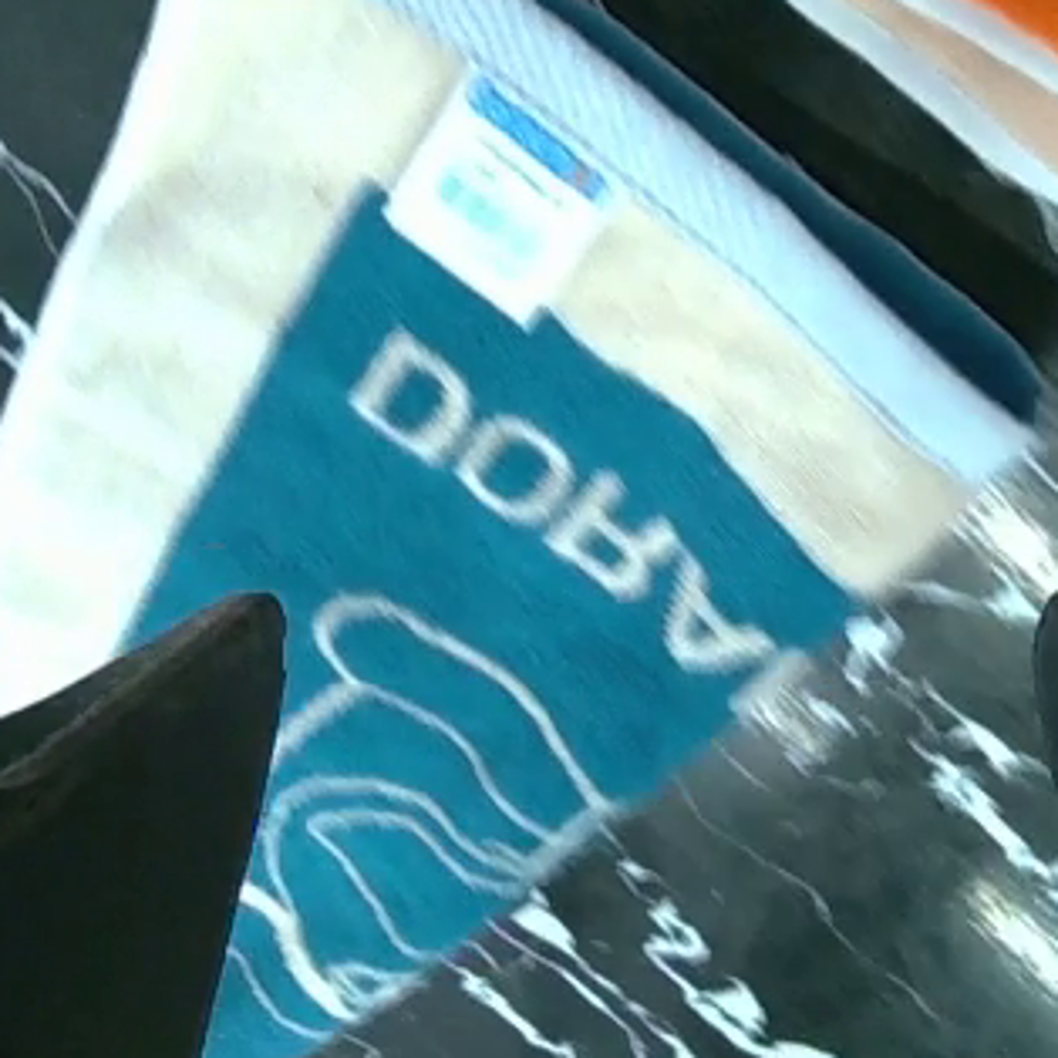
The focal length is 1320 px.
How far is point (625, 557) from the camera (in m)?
0.29
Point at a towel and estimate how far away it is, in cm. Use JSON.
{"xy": [429, 341], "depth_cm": 27.3}
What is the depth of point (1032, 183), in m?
0.22
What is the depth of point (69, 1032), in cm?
9.6
